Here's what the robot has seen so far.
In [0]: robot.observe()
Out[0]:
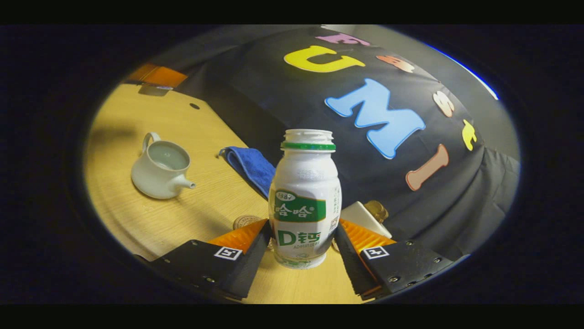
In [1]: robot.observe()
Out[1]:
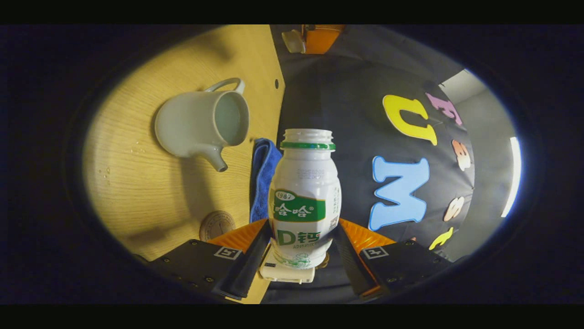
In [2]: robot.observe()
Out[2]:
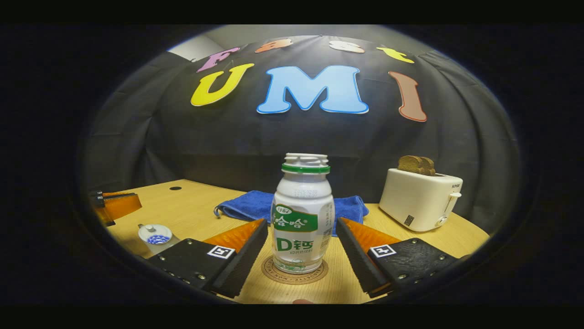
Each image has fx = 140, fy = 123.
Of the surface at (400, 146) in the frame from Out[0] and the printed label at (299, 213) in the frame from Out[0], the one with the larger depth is the surface at (400, 146) in the frame from Out[0].
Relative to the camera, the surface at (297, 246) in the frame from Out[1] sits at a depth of 109 mm.
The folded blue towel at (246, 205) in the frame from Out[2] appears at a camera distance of 315 mm.
